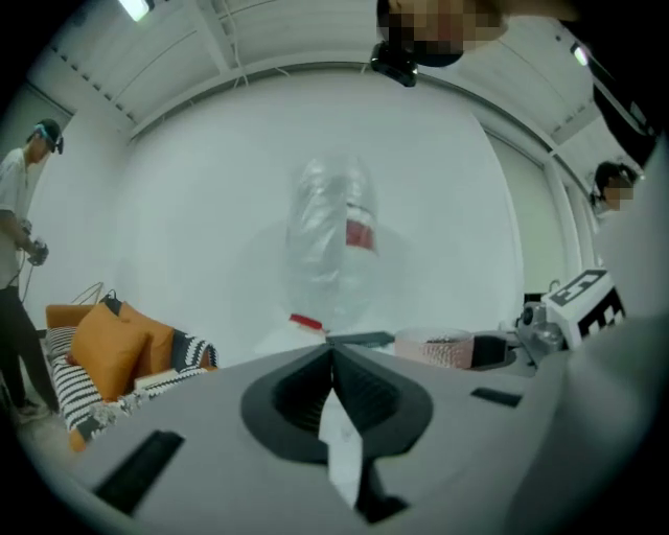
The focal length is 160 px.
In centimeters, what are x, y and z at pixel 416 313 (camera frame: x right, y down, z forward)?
(32.0, 17.8, 56.9)

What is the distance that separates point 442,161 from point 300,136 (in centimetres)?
73.9

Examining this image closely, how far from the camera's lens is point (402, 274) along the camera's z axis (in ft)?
1.914

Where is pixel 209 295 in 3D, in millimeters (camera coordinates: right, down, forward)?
(-581, 122, 615)

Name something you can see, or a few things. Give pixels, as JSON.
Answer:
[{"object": "cup", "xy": [443, 347]}, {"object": "person", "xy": [18, 262]}]

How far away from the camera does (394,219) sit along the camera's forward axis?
1.978 ft

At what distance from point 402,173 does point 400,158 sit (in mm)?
95

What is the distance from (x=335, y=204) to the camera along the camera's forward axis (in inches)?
13.67

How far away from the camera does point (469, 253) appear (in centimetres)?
58.0

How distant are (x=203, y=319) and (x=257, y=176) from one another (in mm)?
738

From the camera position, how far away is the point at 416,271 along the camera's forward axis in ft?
1.910

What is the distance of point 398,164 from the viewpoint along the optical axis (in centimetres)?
62.4

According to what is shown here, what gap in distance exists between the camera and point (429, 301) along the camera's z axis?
0.571 meters

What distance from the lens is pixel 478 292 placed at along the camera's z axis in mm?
569

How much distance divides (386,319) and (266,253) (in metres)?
0.546
